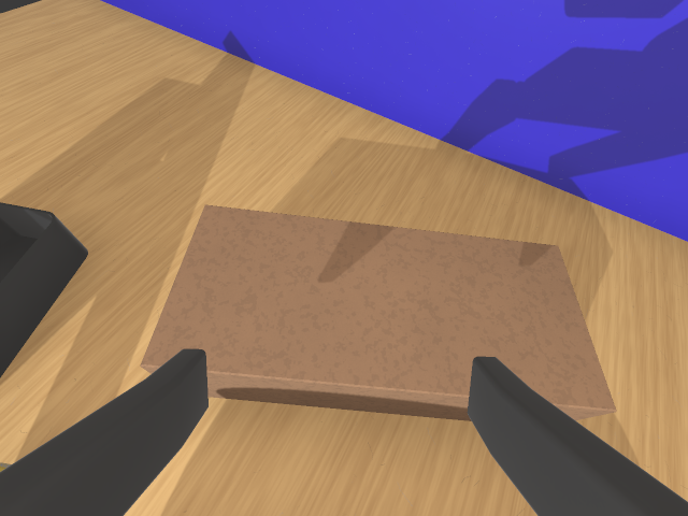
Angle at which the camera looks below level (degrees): 56
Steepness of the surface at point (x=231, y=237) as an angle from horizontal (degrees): 0
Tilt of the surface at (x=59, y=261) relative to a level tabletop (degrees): 90
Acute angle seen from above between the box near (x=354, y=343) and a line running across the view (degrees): 4
